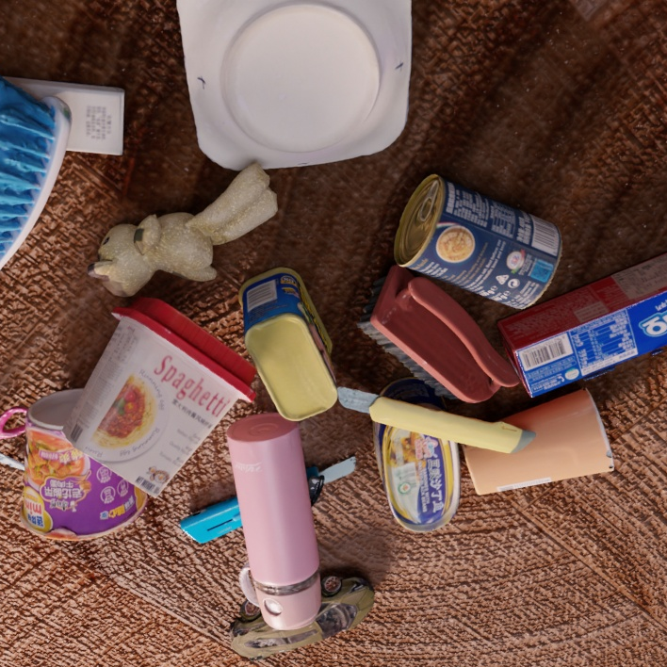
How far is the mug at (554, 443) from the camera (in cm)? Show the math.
Edge pixels: (469, 472), (604, 427)
Real span across the line of sight ≈ 13.1 cm
Span in the image = sqrt((604 - 469)^2 + (472 - 427)^2) = 142 px
Focal length ≈ 860 px
Depth = focal length * real span / span in the image = 860 * 13.1 / 142 = 79.3 cm
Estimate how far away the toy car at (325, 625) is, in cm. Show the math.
Edge pixels: (231, 637), (374, 594)
Real span across the line of sight ≈ 15.5 cm
Span in the image = sqrt((374 - 231)^2 + (637 - 594)^2) = 149 px
Depth = focal length * real span / span in the image = 860 * 15.5 / 149 = 89.5 cm
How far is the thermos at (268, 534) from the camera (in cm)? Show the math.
Edge pixels: (265, 414), (285, 630)
Real span across the line of sight ≈ 20.1 cm
Span in the image = sqrt((285 - 265)^2 + (630 - 414)^2) = 217 px
Depth = focal length * real span / span in the image = 860 * 20.1 / 217 = 79.7 cm
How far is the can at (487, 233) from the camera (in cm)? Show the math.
Edge pixels: (401, 214), (554, 272)
Real span across the line of sight ≈ 12.9 cm
Span in the image = sqrt((554 - 401)^2 + (272 - 214)^2) = 164 px
Depth = focal length * real span / span in the image = 860 * 12.9 / 164 = 67.6 cm
